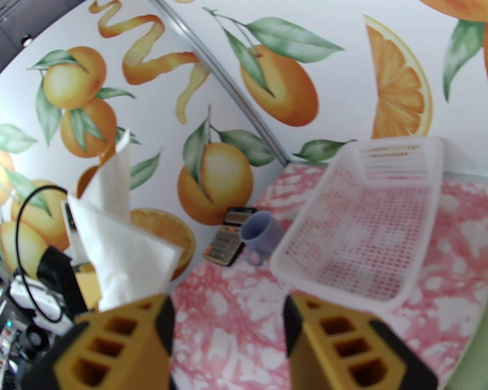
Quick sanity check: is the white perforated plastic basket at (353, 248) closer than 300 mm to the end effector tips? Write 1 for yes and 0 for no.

0

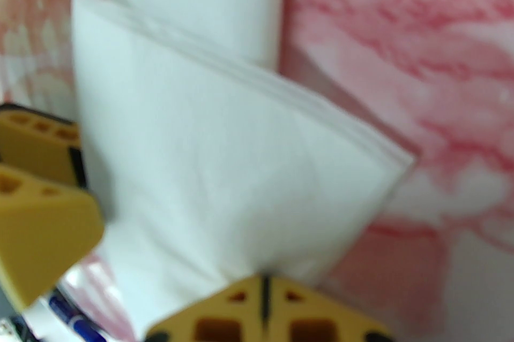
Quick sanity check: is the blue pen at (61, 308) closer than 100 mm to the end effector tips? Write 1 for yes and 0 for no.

0

